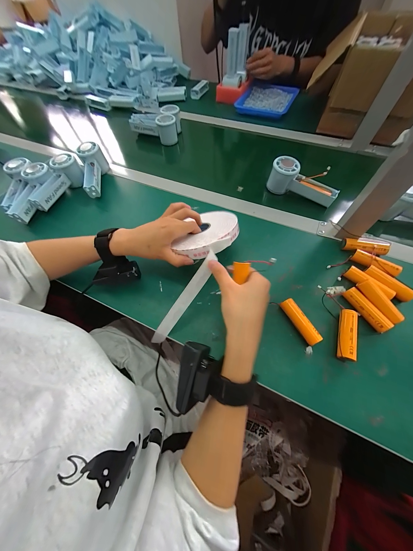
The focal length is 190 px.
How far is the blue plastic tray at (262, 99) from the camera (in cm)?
66.3
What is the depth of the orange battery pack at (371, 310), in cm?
28.8
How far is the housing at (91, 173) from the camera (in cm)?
46.6
